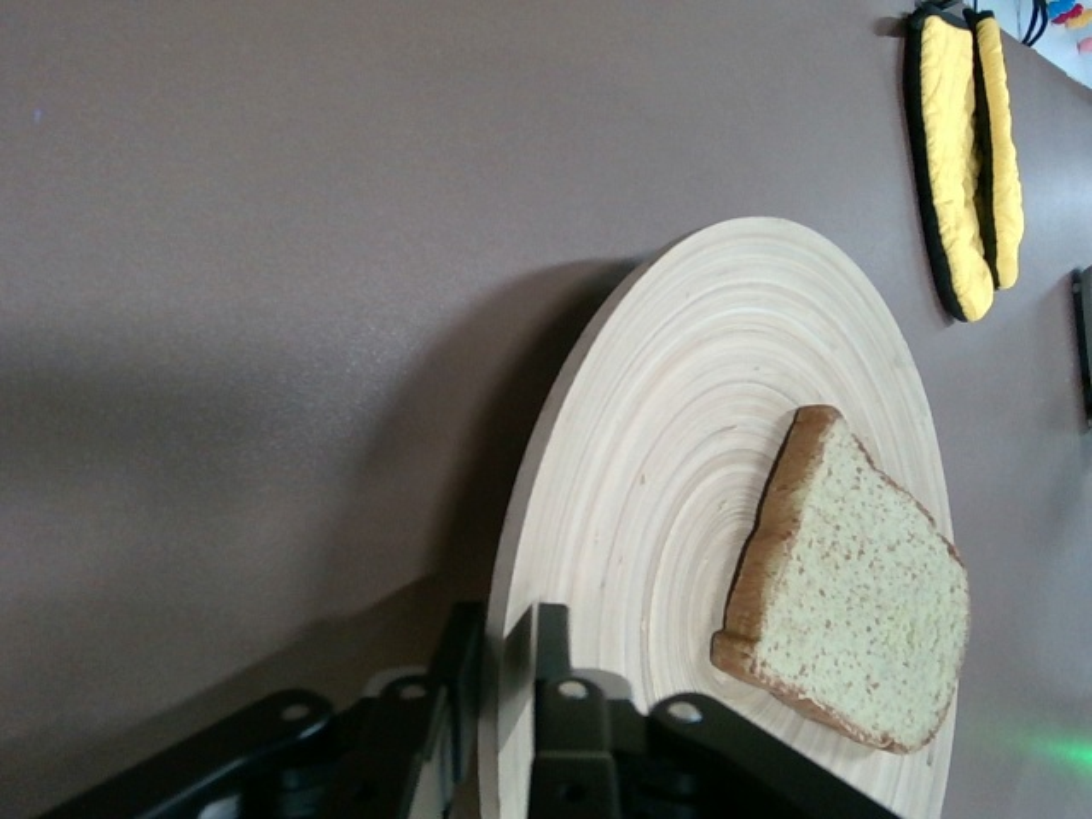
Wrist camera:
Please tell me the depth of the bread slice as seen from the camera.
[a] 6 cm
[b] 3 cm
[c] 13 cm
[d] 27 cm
[d]

